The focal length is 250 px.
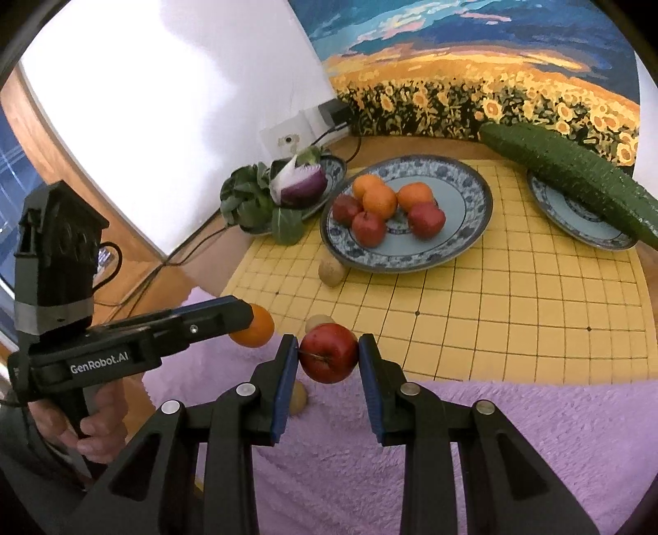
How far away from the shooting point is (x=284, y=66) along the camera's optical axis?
32.6 cm

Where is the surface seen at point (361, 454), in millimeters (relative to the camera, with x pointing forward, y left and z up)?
(123, -19, -107)

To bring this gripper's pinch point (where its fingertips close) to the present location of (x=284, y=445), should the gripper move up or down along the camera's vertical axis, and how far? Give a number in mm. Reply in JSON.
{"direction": "down", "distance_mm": 81}

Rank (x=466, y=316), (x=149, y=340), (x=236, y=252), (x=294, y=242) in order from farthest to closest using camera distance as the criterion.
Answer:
(x=236, y=252), (x=294, y=242), (x=466, y=316), (x=149, y=340)

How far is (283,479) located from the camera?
0.125m

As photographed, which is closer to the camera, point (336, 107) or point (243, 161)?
point (336, 107)

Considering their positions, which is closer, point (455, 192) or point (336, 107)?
point (455, 192)

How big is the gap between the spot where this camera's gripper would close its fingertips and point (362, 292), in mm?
90

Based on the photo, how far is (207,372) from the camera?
0.220 m

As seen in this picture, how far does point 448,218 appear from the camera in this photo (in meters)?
0.212

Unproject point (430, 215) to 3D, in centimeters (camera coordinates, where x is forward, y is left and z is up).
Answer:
(18.9, -8.2, 4.9)

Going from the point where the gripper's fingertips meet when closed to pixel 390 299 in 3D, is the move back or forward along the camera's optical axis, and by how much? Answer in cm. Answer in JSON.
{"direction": "forward", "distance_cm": 6.8}

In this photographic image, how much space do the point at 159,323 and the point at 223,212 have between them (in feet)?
0.747

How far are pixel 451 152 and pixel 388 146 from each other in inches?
4.41

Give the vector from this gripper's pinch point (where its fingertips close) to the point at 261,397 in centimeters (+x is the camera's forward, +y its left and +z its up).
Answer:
(-5.4, 2.4, -0.4)

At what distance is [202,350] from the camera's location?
241 millimetres

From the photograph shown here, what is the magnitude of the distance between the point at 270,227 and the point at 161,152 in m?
0.295

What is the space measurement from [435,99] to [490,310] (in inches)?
11.81

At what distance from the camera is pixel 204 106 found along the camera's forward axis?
33.3cm

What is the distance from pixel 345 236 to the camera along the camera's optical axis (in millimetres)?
252

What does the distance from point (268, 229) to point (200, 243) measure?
0.196 m

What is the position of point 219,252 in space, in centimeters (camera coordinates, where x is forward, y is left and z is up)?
(37.7, 17.5, 3.8)

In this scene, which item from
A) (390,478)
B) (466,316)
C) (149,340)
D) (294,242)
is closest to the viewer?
(149,340)

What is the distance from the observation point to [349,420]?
0.466 feet

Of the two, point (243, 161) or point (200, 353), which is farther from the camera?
point (243, 161)

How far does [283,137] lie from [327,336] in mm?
425

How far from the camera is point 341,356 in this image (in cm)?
11.0
